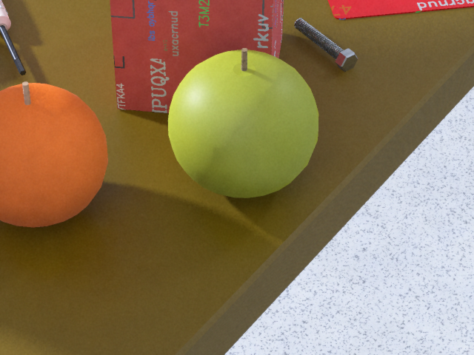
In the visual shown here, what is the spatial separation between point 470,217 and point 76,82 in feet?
3.740

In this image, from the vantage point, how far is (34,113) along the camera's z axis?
0.544 meters

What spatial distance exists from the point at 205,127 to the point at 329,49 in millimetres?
127

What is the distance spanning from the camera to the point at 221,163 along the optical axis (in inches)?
21.87

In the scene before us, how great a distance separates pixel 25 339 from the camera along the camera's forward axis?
530 mm

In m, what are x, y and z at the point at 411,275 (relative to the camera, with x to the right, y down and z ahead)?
(0.211, 0.119, 1.646)

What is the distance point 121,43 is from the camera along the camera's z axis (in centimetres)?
60.6

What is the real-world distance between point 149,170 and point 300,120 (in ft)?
0.266

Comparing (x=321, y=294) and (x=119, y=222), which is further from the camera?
(x=321, y=294)

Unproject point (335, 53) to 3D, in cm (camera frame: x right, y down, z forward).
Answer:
(4.8, -6.0, 65.6)

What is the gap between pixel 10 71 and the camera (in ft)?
2.147

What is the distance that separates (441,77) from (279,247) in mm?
140

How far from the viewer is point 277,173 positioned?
0.561 m

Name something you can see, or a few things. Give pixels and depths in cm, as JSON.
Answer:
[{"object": "bolt", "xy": [341, 55], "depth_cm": 65.1}]

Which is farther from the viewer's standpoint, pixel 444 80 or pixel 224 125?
pixel 444 80

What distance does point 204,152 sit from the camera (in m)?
0.557

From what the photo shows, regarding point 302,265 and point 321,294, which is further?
point 321,294

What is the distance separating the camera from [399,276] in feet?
5.397
